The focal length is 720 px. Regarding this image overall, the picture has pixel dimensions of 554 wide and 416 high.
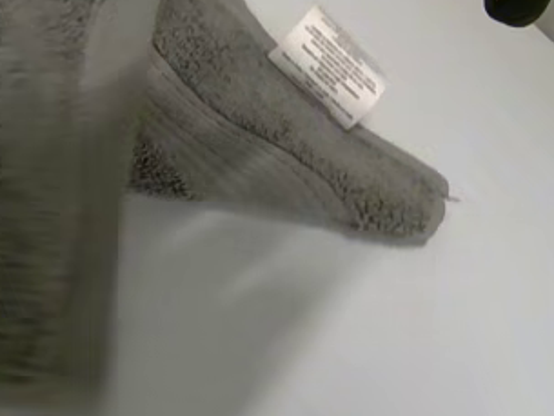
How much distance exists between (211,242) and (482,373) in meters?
0.11

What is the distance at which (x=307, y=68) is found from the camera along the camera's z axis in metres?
0.29

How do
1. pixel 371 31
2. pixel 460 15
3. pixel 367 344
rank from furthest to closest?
pixel 460 15, pixel 371 31, pixel 367 344

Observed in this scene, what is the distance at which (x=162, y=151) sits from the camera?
0.24 metres

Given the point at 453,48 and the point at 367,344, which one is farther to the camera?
the point at 453,48

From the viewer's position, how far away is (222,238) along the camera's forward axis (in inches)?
9.12

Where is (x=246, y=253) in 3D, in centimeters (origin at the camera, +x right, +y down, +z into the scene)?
(-1.0, 1.5, 23.4)

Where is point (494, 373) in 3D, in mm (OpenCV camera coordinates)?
(79, 60, 272)

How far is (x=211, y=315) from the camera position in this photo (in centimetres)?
21.1

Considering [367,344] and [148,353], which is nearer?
[148,353]

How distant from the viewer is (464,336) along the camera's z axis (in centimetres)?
27.4

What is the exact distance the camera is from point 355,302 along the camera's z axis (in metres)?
0.25

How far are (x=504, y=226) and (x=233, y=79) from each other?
155mm

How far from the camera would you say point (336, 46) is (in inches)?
11.57

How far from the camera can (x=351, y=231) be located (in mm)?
272

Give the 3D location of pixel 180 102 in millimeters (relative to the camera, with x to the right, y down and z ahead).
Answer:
(-34, -37, 249)

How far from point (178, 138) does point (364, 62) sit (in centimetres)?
9.8

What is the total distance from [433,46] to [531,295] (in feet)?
0.63

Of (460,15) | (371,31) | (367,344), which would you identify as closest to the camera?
(367,344)

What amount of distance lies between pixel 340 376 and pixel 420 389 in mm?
34

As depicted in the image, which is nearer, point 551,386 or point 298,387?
point 298,387

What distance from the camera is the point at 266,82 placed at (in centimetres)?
28.5

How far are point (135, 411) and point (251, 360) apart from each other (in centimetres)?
4.2
